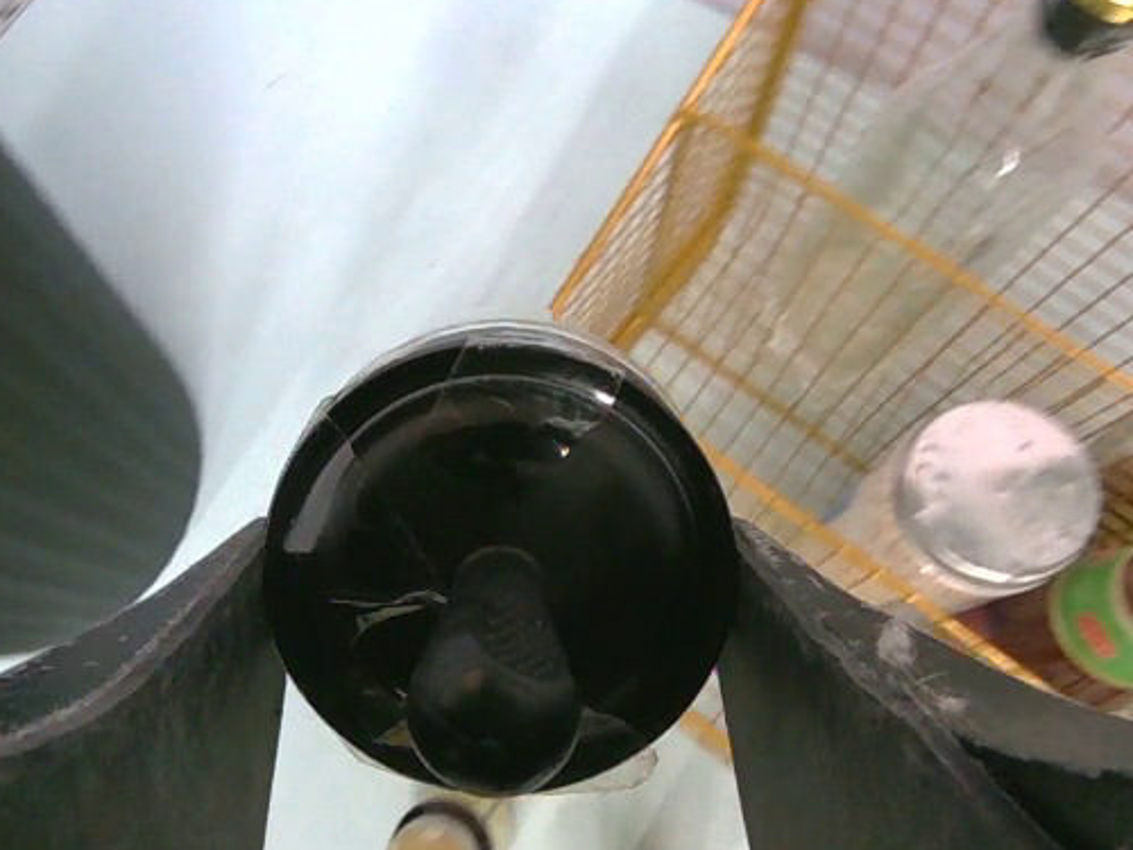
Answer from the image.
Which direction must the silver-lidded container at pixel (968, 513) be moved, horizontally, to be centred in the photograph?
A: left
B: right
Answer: A: left
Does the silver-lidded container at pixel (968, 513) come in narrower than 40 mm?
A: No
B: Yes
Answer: A: No
